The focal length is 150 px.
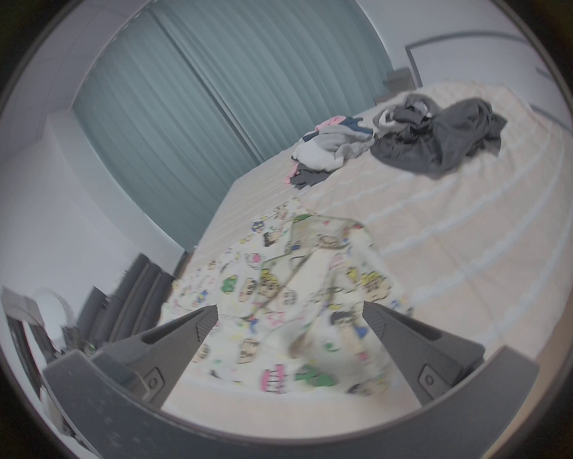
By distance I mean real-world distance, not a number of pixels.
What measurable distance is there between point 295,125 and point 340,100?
509 mm

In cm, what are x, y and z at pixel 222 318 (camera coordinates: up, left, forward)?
(-16.6, 11.9, 25.0)

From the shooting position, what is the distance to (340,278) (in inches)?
8.14

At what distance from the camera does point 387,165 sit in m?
0.329

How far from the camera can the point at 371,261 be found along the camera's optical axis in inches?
6.91

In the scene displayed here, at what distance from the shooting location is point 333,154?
0.429 metres

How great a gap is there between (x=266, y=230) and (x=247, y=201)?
1.166ft

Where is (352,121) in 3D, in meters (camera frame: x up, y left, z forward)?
(0.387, -0.239, 0.461)

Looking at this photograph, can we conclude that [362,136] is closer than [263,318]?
No

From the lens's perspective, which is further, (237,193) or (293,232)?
(237,193)

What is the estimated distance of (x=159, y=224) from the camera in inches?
66.60

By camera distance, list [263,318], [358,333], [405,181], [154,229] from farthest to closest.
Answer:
[154,229] > [405,181] > [263,318] > [358,333]

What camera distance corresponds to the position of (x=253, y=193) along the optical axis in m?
0.719

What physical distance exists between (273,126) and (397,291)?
60.18 inches

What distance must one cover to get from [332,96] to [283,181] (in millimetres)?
1231

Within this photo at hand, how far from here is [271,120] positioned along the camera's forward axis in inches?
48.25

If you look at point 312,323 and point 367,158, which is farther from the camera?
point 367,158

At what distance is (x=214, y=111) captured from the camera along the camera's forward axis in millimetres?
1107

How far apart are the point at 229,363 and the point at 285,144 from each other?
5.137ft

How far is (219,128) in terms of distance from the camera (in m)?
1.211

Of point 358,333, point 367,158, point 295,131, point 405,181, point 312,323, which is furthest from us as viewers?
point 295,131

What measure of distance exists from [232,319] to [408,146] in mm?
557

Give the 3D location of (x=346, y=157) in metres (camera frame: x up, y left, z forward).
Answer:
(0.234, -0.199, 0.459)
